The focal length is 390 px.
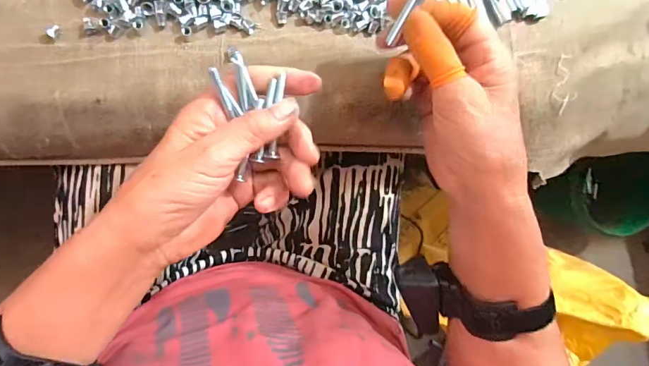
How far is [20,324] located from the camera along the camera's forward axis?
0.662 feet

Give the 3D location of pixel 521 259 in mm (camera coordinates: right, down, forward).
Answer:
(131, 51, 282)

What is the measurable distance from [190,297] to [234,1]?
0.260 metres

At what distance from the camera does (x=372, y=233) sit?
440 millimetres

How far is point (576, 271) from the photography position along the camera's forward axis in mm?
649

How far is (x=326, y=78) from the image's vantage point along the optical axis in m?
0.321

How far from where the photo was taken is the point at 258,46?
306 millimetres

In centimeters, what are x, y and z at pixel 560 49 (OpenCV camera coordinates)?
(20.6, -11.8, 37.1)

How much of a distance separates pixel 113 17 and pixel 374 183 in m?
0.291

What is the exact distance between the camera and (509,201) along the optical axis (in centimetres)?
27.0

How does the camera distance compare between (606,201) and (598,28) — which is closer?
(598,28)

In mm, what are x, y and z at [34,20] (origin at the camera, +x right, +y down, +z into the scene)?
(-214, -120, 267)

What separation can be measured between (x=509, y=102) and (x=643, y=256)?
118.7 centimetres

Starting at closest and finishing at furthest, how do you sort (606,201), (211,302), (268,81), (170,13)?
1. (268,81)
2. (170,13)
3. (211,302)
4. (606,201)

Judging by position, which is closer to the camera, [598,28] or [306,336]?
[306,336]

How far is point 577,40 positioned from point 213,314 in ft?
1.319

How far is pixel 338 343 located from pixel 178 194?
171mm

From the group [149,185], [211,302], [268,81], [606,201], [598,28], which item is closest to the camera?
[149,185]

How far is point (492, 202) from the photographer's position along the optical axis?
0.276 metres

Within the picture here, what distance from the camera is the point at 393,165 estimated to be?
1.452ft

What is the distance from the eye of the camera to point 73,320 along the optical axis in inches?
8.39

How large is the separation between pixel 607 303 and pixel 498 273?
43.1 centimetres
